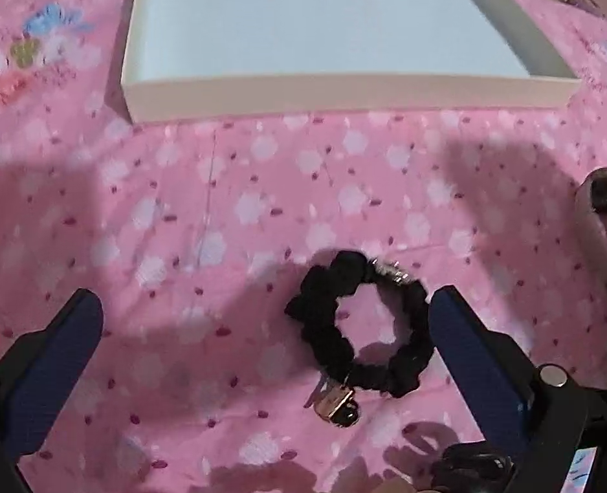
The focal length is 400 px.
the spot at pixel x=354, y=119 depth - 0.229 m.
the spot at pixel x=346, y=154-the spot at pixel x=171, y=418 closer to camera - The spot at pixel x=171, y=418.
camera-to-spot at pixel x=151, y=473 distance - 0.134 m.
